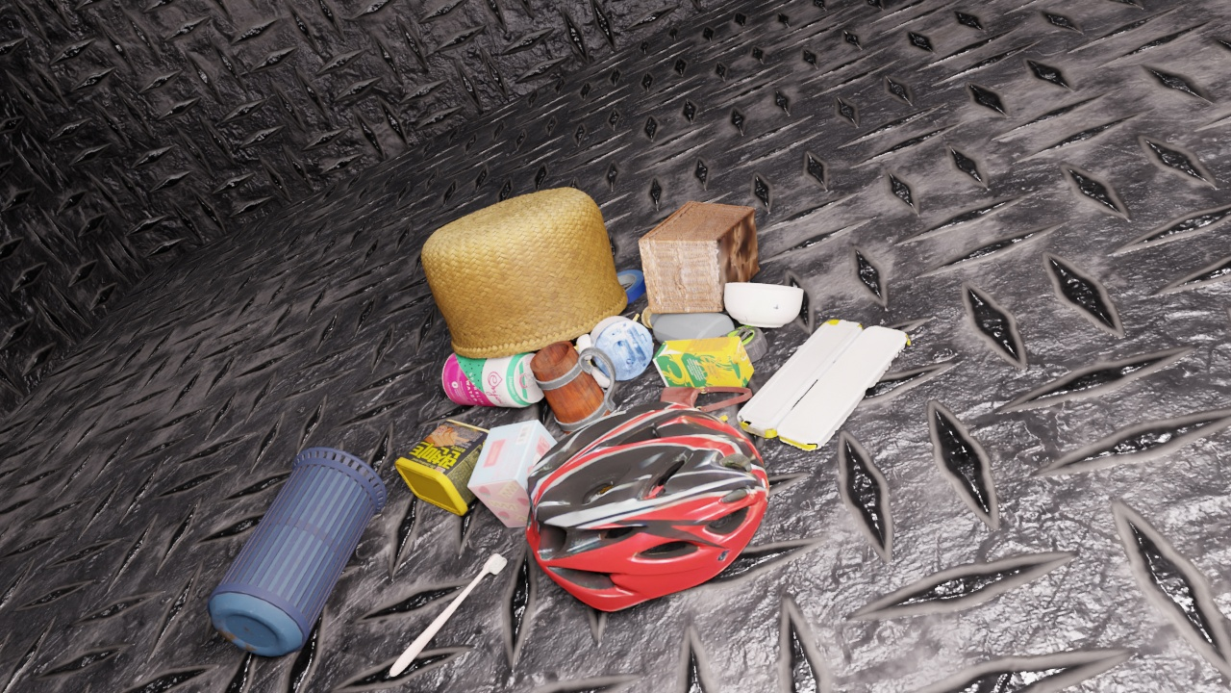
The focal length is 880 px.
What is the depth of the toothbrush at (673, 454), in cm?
107.7
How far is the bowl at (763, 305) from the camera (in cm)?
119.9
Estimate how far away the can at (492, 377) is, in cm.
135.7
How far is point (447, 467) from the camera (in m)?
1.190
